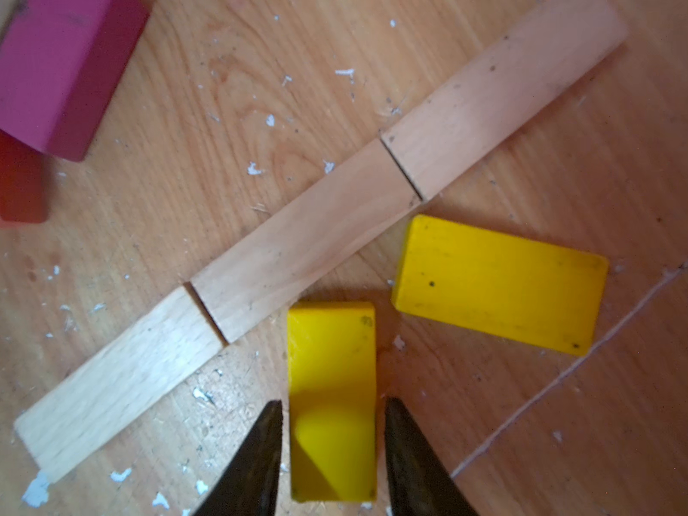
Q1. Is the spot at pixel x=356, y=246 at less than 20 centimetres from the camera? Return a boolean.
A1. true

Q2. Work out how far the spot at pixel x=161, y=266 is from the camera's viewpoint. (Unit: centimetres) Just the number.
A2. 10.8

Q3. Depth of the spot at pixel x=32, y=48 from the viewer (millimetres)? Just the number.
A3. 95

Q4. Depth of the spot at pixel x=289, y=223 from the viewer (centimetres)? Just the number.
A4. 9.4

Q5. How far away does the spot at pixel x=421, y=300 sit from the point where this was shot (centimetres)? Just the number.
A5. 9.1

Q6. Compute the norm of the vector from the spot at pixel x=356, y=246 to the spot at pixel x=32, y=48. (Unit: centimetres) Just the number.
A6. 12.9

